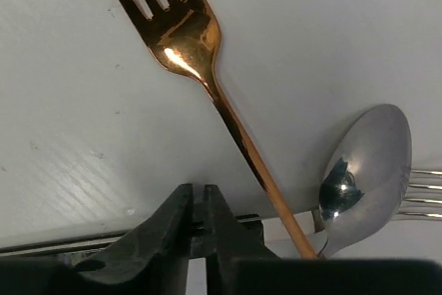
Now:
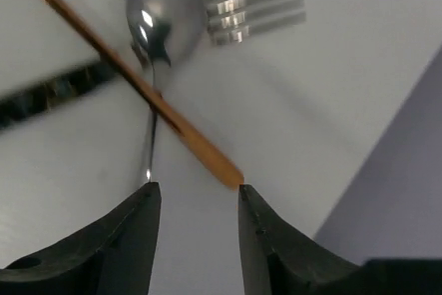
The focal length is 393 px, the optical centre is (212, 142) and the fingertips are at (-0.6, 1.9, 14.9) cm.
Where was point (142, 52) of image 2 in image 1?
[321, 216]
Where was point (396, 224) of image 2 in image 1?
out of view
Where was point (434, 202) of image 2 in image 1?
out of view
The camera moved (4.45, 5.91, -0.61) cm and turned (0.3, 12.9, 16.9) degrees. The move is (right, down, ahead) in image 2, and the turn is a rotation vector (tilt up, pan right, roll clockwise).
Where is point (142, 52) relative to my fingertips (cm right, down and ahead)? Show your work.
In image 1: (321, 216)
Lens distortion: small
Without the rotation = (321, 216) rotated by (-0.3, -12.9, -16.9) degrees = (247, 194)
Disparity in y = 194 - 52 = 142 px
Pixels from centre = 194 - 142 = 52 px
Depth = (focal length · move down - pixels from centre · move ahead) / disparity = (393 · 5.91 - 52 · (-0.61)) / 142 = (2322.63 - (-31.72)) / 142 = 2354.35 / 142 = 16.6 cm
Right of the camera = (x - centre x) · depth / focal length = (142 - 212) · 16.6 / 393 = -3.0 cm
Down from the camera = (y - centre y) · depth / focal length = (52 - 142) · 16.6 / 393 = -3.8 cm
From the fingertips = (right, down, depth) - fingertips = (-3.0, -3.8, 16.6) - (-0.6, 1.9, 14.9) = (-2.4, -5.7, 1.7) cm
Would the fingertips close on that exact spot? no
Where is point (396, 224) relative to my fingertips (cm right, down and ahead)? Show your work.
In image 1: out of view, so can't triangulate
Depth by eye ≈ 26.7 cm
Right of the camera = (x - centre x) · depth / focal length = (396 - 212) · 26.7 / 393 = 12.5 cm
Down from the camera = (y - centre y) · depth / focal length = (224 - 142) · 26.7 / 393 = 5.6 cm
From the fingertips = (right, down, depth) - fingertips = (12.5, 5.6, 26.7) - (-0.6, 1.9, 14.9) = (13.1, 3.7, 11.8) cm
Would the fingertips close on that exact spot? no
